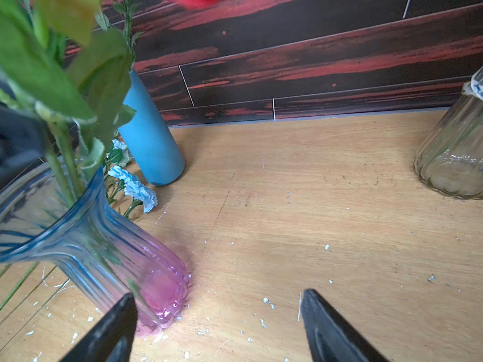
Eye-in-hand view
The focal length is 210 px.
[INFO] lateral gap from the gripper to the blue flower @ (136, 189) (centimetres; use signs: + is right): -15.5
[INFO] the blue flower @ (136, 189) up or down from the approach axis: down
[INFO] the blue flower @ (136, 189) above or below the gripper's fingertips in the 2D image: above
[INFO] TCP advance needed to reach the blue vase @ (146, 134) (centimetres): 33.5
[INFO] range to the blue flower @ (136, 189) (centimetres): 40.1
